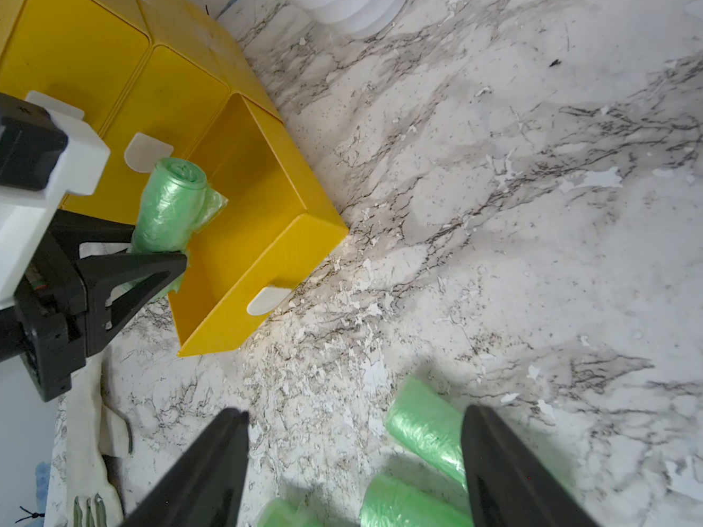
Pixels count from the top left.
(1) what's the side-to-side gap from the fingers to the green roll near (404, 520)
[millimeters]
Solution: Roughly 36 mm right for the green roll near (404, 520).
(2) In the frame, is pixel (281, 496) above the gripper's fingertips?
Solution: No.
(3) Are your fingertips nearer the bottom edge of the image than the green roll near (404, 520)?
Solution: No.
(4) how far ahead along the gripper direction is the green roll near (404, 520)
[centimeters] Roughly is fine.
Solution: 6 cm more.
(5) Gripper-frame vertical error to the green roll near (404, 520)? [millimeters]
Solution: The up/down offset of the green roll near (404, 520) from the tool axis, in the end effector's frame, is 165 mm down.
